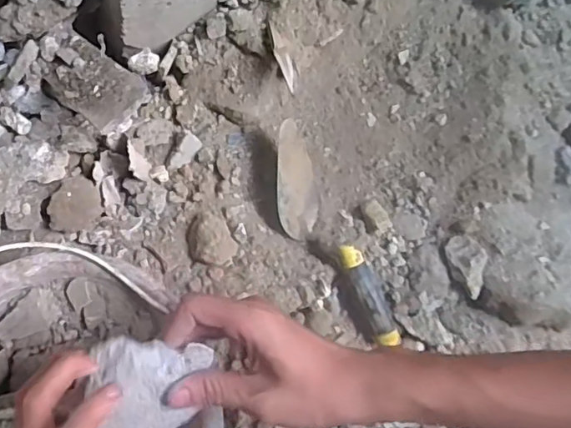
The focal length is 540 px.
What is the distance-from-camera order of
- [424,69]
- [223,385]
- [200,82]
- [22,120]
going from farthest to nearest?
[424,69] > [200,82] > [22,120] > [223,385]

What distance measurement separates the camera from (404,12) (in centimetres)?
65.3

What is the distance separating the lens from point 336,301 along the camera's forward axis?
644 millimetres

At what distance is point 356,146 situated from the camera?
2.242 feet

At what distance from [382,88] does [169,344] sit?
43.9 cm

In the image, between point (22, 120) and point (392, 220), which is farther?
point (392, 220)

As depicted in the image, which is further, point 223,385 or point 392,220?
point 392,220

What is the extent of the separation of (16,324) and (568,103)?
0.677 metres

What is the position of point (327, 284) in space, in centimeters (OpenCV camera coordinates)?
(3.8, 7.0, 62.1)

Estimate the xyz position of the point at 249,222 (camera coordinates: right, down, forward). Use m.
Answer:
(-0.044, 0.007, 0.619)

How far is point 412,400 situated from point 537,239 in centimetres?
40.0

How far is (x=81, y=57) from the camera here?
0.502 metres

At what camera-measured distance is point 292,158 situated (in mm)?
616

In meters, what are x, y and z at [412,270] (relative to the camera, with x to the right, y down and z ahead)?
(0.133, 0.057, 0.669)

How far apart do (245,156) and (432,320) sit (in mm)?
268

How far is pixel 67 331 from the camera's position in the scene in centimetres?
47.2

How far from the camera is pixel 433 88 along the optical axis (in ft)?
2.261

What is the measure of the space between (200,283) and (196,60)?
25.4cm

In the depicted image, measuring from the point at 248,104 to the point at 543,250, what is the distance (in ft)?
1.183

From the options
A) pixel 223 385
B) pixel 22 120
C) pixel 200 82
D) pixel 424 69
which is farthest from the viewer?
pixel 424 69

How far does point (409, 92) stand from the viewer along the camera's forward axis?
68.2 centimetres

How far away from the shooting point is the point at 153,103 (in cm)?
61.9

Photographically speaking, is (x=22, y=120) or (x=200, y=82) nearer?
(x=22, y=120)
